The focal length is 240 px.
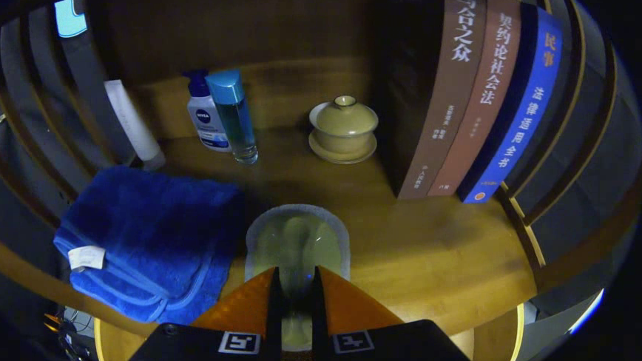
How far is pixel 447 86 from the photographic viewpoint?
0.498 ft

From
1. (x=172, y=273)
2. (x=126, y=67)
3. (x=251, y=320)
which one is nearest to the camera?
(x=251, y=320)

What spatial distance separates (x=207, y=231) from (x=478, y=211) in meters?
0.293

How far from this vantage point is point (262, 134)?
35.5cm

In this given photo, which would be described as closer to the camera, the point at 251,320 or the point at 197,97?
the point at 251,320

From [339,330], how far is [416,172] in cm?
19.5

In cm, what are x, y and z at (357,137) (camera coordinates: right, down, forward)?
(4.2, -5.5, 26.8)

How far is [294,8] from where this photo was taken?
0.217 m

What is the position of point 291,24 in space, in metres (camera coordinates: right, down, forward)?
(-0.031, -0.218, 0.236)

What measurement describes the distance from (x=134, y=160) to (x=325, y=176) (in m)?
0.290

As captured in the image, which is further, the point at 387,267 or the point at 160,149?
the point at 160,149

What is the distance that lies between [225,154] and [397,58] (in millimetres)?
267

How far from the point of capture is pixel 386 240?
23.0cm

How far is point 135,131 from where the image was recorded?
24.6 centimetres

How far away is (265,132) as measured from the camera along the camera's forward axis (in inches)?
14.10

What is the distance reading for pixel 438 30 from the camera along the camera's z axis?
0.120 metres

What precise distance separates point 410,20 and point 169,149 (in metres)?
0.392

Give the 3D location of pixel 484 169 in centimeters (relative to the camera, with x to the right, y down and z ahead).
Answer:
(17.2, -1.2, 21.1)

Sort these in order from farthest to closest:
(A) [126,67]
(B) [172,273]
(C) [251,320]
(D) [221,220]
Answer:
(A) [126,67]
(D) [221,220]
(B) [172,273]
(C) [251,320]

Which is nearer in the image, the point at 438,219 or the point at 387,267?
the point at 387,267

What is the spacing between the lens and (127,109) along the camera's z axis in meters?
0.217

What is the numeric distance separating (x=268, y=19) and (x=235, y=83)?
0.115 m

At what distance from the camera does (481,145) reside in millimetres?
202
